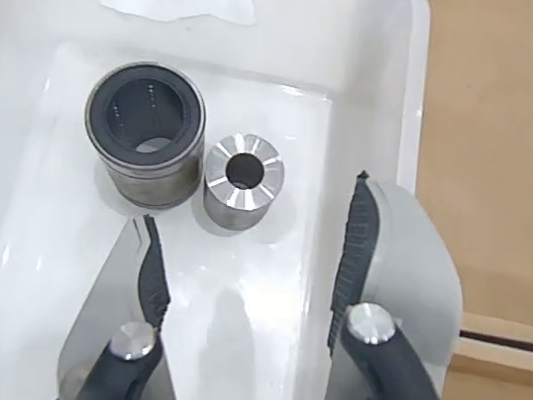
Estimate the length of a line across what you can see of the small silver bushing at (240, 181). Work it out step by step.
True size ≈ 3.8 cm
Opposite edges: (204, 180), (283, 184)
Size in the image = √((283 - 204)² + (184 - 180)²) = 79 px
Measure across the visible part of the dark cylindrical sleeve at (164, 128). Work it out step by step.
True size ≈ 5.0 cm
Opposite edges: (101, 160), (204, 108)
Size in the image = √((204 - 101)² + (160 - 108)²) = 115 px
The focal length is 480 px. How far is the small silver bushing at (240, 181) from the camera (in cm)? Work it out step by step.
Depth = focal length · true size / size in the image = 480 · 3.8 / 79 = 23.1 cm
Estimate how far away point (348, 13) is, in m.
0.232
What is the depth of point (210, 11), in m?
0.246
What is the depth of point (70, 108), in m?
0.276
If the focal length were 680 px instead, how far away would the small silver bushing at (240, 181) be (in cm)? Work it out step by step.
Depth = focal length · true size / size in the image = 680 · 3.8 / 79 = 32.7 cm
